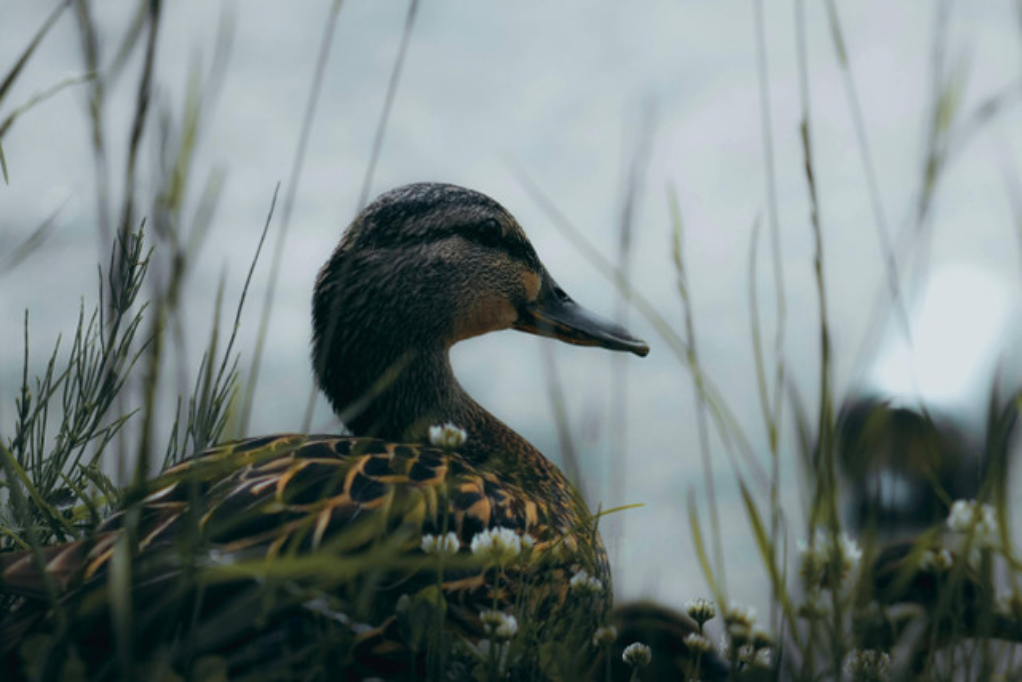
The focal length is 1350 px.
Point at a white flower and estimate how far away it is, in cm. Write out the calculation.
Position in the image: (827, 559)
Edges: (799, 572), (858, 547)
Span in pixels = sqrt((858 - 799)**2 + (572 - 547)**2) = 64 px
True span ~ 2.2 cm
Depth = focal length * true span / span in pixels = 1350 * 2.2 / 64 = 46.4 cm
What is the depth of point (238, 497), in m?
0.543
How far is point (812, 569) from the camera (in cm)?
46.2
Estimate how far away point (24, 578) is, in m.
0.493
